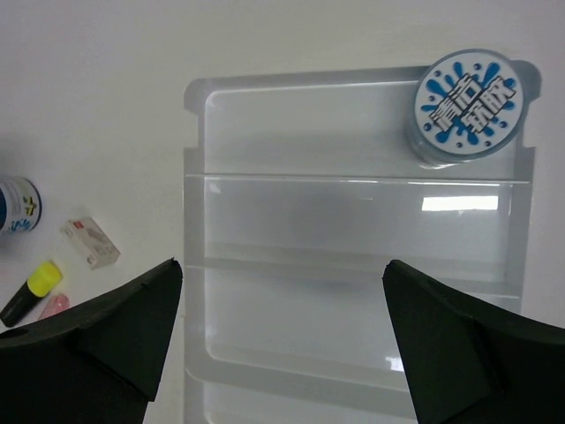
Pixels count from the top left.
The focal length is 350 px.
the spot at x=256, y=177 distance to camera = 31 cm
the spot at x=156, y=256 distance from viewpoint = 35 cm
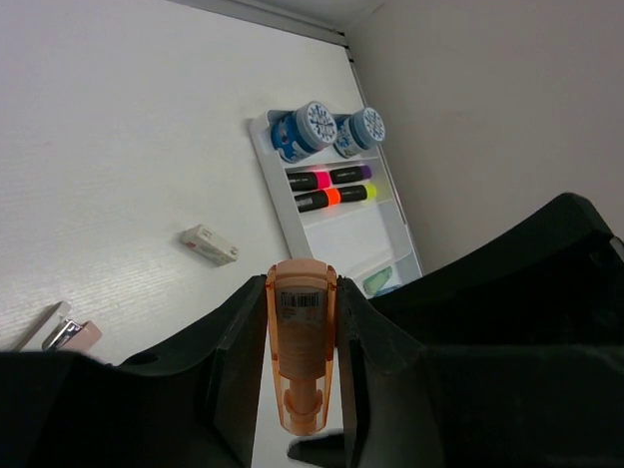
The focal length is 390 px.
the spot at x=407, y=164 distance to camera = 86 cm
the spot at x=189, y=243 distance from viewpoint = 41 cm
